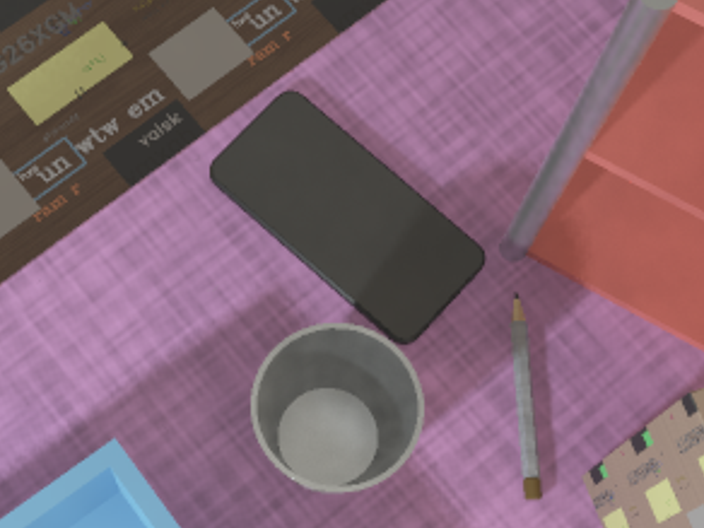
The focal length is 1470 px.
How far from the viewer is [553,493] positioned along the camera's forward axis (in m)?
0.81

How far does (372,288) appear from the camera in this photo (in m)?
0.83

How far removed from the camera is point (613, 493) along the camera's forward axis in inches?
30.15

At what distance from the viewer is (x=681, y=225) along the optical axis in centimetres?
85.5

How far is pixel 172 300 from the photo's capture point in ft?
2.71

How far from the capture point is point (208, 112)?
5.800ft
